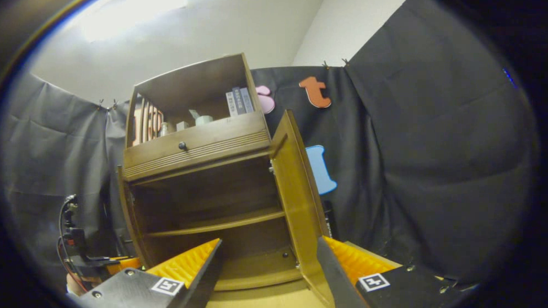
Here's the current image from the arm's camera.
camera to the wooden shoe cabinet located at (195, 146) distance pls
52.7 cm
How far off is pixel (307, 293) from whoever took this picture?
38.4 cm
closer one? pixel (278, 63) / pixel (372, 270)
Pixel (372, 270)
